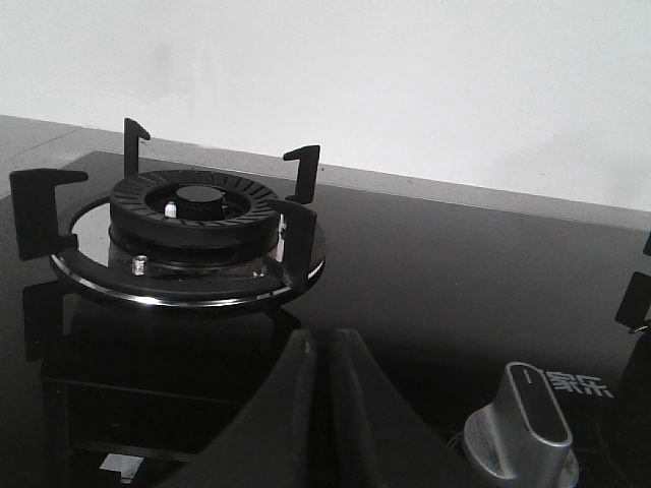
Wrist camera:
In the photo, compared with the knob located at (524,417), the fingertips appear higher.
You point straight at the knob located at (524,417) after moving 70 mm right and 54 mm down.
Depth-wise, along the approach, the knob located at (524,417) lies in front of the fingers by 44 mm.
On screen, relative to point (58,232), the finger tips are lower.
